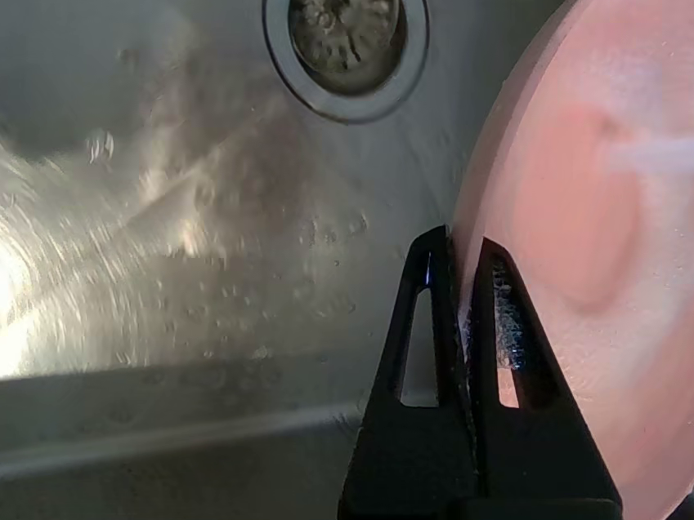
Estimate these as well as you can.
what is the distance from camera to the drain strainer at 344,40 minus the distance to the pink plate at 662,280
Answer:
Depth difference is 14.4 centimeters.
What's the length of the vector from the pink plate at 662,280 to the spot at 597,308?
Answer:
Around 3.1 centimeters, point to point.
Give an estimate of the distance between the drain strainer at 344,40 and the spot at 579,280.
Answer:
They're about 22.2 centimeters apart.
Would the spot at 678,397 be more than 8.3 centimeters from the camera in this shot? Answer yes or no.
Answer:
yes
camera to the spot at 362,292 distance pls
Answer:
Maybe 37.3 centimeters.
Could you check which is nearer to the camera, the spot at 86,182 or the spot at 579,280?
Answer:
The spot at 579,280, it seems.
Determine the additional camera distance of the spot at 381,66 over the spot at 597,308.
Answer:
I'd say 16.9 centimeters.
For this image, determine the depth of the spot at 633,97.
Answer:
Roughly 15.1 centimeters.
